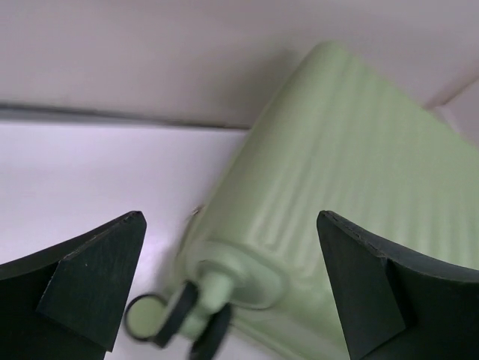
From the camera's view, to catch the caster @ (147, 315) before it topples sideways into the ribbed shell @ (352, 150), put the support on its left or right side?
right
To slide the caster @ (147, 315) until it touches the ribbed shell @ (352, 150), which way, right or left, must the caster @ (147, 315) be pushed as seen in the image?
right
